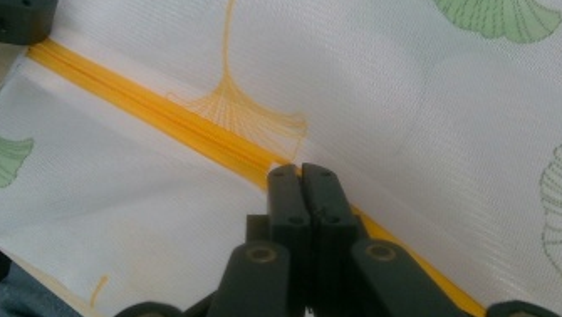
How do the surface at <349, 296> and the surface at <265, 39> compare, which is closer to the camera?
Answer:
The surface at <349, 296>.
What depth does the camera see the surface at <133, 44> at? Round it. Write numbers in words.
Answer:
Fifteen centimetres.
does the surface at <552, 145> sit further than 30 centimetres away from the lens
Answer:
No.
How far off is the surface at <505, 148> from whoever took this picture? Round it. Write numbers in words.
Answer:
Twelve centimetres.
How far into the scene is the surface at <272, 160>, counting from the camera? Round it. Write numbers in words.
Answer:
Thirteen centimetres.
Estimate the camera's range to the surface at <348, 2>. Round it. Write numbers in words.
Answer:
Thirteen centimetres.
